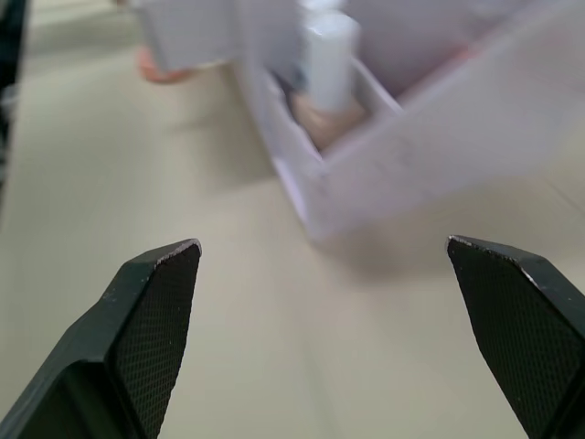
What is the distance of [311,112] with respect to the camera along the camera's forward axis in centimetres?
21.1

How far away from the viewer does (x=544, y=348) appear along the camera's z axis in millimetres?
64

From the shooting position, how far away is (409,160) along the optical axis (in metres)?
0.208

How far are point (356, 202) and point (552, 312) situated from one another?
163 mm

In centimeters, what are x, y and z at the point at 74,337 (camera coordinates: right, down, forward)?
(-3.6, 2.0, 5.8)

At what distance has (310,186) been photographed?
0.200 m

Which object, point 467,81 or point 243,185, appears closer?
point 467,81

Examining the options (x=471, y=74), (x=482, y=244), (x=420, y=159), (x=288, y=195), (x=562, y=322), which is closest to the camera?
(x=562, y=322)

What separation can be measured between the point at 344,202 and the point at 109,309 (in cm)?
16.9

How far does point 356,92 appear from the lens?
8.46 inches

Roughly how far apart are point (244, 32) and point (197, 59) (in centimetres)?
3.7

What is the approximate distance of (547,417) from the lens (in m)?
0.064

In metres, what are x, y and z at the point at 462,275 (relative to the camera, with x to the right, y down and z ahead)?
(0.043, 0.016, 0.094)

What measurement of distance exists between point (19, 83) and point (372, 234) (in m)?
0.400

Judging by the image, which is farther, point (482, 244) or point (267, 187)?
point (267, 187)

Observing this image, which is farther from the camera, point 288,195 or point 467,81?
point 288,195

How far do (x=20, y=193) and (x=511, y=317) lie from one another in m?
0.344

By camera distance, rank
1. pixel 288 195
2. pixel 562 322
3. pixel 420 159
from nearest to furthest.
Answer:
pixel 562 322 → pixel 420 159 → pixel 288 195

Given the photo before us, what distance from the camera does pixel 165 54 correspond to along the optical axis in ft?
0.780

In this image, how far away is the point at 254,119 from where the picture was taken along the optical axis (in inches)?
12.35

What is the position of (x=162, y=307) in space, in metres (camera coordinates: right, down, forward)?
(-0.026, 0.019, 0.073)

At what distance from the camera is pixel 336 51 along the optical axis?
17.7 cm

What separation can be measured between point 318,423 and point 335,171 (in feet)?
0.419
